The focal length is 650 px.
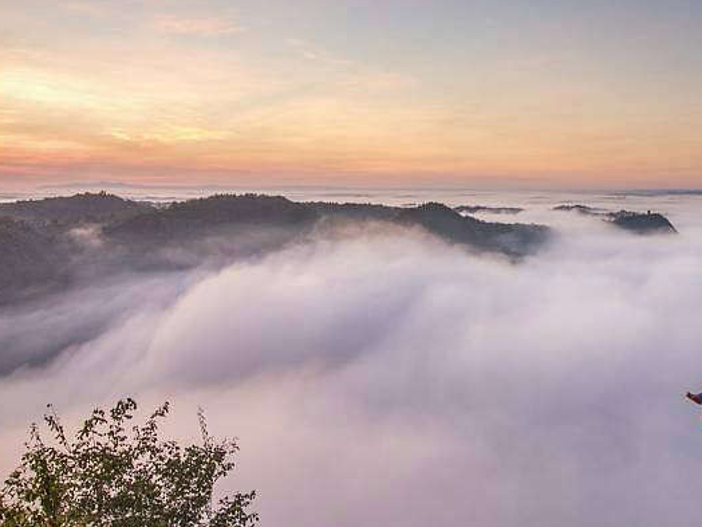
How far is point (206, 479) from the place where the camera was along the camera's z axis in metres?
22.4

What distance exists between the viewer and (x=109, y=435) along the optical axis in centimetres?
2195

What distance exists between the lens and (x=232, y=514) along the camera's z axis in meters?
22.5

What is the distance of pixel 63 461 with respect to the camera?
1886 centimetres

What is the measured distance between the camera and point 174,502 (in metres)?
21.9

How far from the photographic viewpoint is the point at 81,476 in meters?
20.4

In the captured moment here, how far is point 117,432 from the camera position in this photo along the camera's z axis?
22.0 m

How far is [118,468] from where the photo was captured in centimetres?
2138
